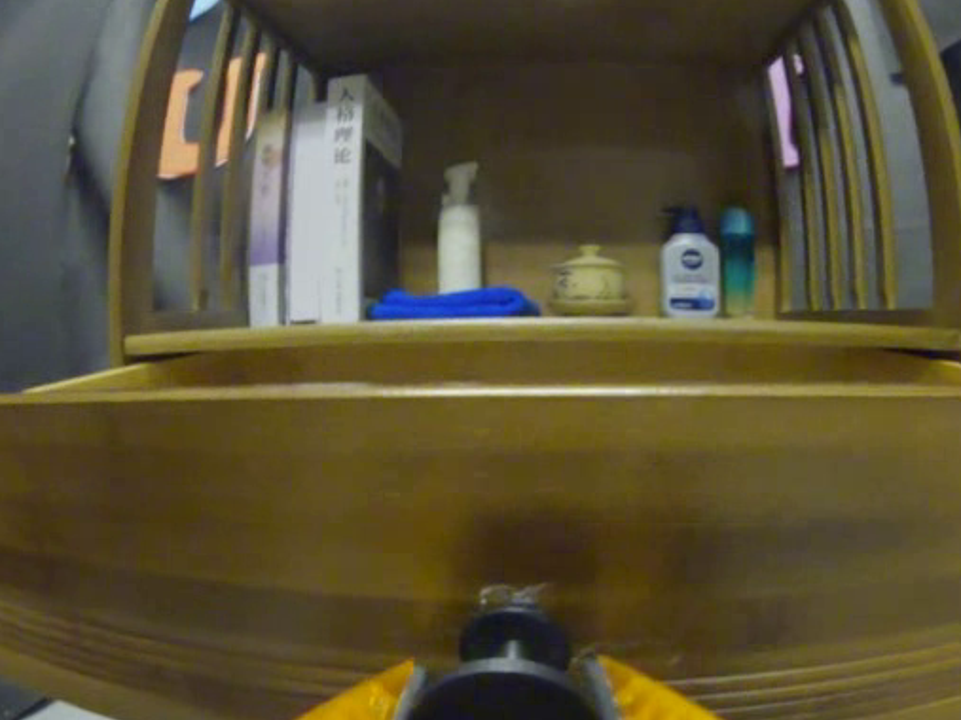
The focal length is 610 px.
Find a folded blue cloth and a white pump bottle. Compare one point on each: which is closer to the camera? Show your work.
Folded blue cloth: at (453, 304), depth ~ 51.0 cm
White pump bottle: at (461, 228), depth ~ 59.0 cm
Compare the depths: 51.0 < 59.0
Closer to the camera: folded blue cloth
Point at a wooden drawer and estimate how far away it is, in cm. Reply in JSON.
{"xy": [543, 529], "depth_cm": 13.9}
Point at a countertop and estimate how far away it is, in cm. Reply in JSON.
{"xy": [543, 338], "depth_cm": 32.0}
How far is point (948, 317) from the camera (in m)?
0.307
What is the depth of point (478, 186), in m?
0.626
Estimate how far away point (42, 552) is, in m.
0.145
